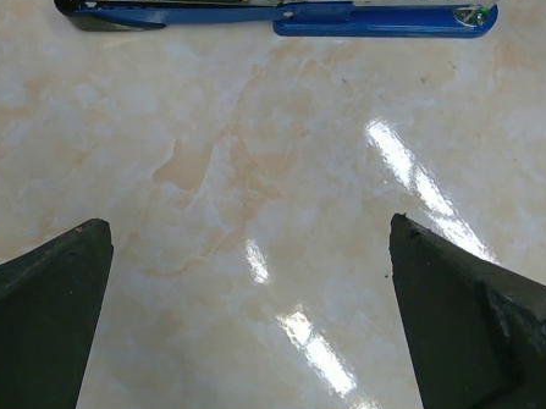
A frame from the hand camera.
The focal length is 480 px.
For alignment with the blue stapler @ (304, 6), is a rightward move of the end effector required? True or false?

True

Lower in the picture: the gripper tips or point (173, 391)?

Point (173, 391) is lower in the picture.

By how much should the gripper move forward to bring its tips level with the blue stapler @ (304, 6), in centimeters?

The blue stapler @ (304, 6): 19 cm.

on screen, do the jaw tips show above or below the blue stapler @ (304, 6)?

The jaw tips appear below the blue stapler @ (304, 6) in the picture.

